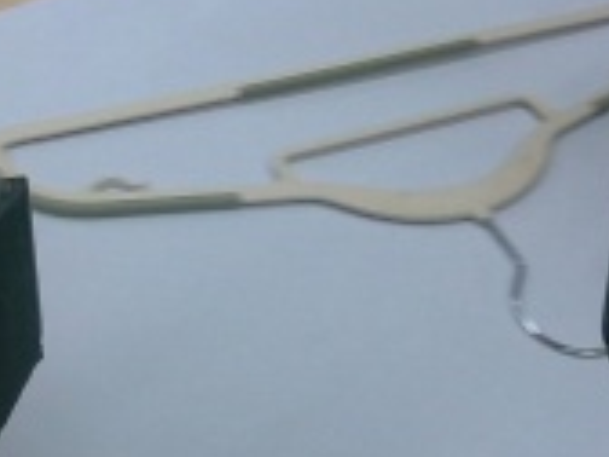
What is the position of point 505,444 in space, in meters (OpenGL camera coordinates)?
(0.071, -0.076, -0.288)

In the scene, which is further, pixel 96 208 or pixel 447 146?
pixel 447 146

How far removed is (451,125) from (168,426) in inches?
8.69

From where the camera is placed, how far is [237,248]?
34.4 centimetres

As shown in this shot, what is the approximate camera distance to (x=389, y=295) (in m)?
0.33

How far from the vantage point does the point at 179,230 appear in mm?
350

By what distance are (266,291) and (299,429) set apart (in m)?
0.06

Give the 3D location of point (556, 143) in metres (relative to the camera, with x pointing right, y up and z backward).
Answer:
(0.130, 0.045, -0.411)

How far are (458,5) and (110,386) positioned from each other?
33.7 centimetres

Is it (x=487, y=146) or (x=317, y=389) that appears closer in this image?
(x=317, y=389)

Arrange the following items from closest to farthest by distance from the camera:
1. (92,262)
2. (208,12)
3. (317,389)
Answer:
(317,389) < (92,262) < (208,12)

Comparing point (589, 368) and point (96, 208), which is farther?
point (96, 208)

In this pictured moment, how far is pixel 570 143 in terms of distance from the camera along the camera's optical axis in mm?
412

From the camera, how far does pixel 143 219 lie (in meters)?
0.35

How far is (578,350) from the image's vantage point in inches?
12.56

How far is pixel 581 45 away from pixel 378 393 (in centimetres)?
28.4

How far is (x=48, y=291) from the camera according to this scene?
320 millimetres

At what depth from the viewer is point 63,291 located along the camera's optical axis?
1.050 ft

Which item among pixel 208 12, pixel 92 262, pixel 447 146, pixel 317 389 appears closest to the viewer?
pixel 317 389

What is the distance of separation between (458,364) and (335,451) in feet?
0.20

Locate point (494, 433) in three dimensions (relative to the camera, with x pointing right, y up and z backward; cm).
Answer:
(6.7, -7.3, -29.1)

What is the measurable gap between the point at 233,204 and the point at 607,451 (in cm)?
18.0

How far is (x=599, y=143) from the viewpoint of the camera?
1.355 ft
